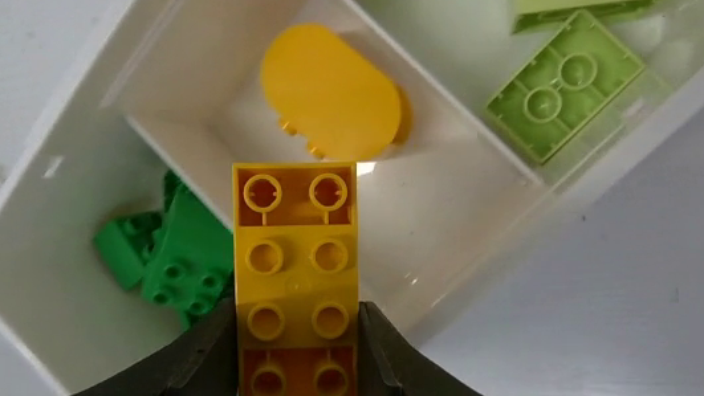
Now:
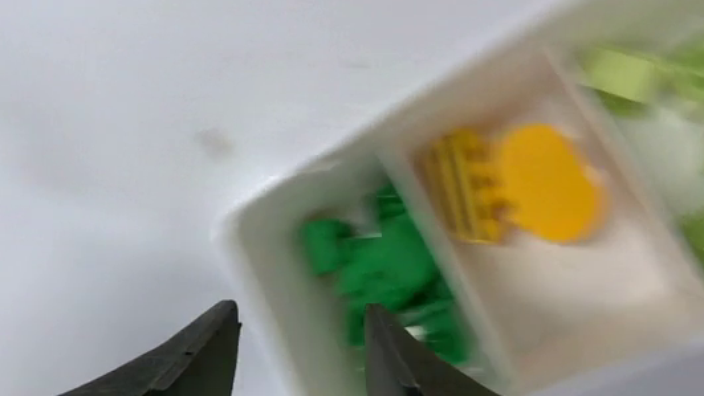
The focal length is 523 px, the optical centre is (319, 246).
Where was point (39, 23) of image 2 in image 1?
out of view
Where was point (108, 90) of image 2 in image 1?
out of view
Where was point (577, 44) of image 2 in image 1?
out of view
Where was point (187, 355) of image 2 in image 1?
on the gripper
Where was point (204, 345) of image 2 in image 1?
on the gripper
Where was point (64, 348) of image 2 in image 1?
out of view
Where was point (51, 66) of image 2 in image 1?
out of view
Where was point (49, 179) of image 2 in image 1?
out of view
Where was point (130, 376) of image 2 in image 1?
on the gripper
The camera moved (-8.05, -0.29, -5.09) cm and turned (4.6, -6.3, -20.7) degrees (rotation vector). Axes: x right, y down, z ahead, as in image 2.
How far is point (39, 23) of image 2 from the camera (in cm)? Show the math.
Same point in image 1: out of view, so can't triangulate
Estimated depth ≈ 48.1 cm
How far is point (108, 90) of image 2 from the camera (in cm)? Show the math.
Same point in image 1: out of view, so can't triangulate
Estimated depth ≈ 44.1 cm
